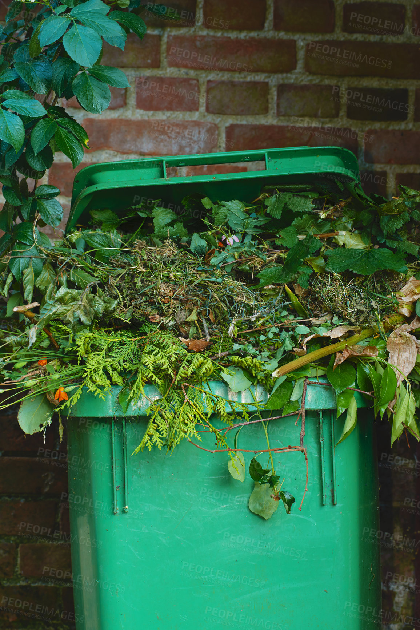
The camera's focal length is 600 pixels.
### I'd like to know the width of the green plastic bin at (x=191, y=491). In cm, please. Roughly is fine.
Just about 42 centimetres.

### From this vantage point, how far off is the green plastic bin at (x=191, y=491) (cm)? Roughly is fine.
I'd estimate 83 centimetres.

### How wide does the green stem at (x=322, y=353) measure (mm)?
Around 12 millimetres across.

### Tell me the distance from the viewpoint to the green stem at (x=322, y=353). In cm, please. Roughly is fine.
82 centimetres or so.

